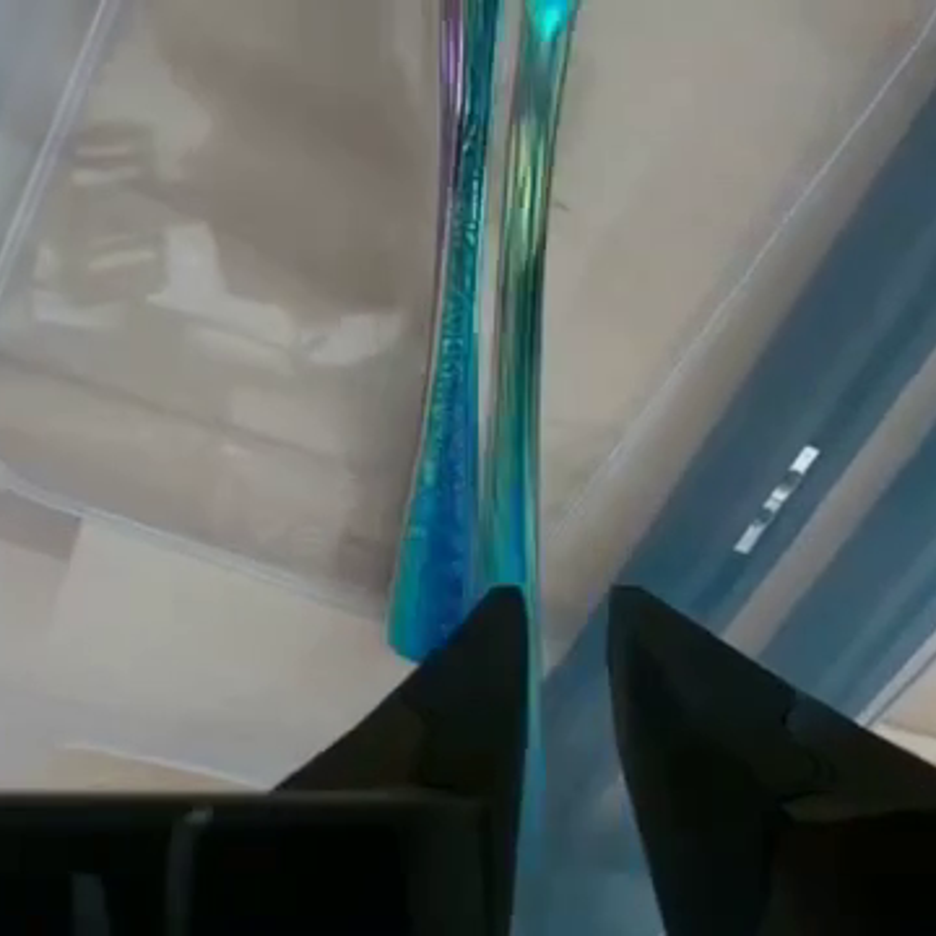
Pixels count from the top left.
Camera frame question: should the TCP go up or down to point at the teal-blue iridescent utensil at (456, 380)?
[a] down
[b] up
[b] up
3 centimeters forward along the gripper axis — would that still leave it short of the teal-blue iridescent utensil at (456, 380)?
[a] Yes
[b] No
[a] Yes
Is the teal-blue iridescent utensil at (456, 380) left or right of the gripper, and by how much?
Left by 2 centimeters.
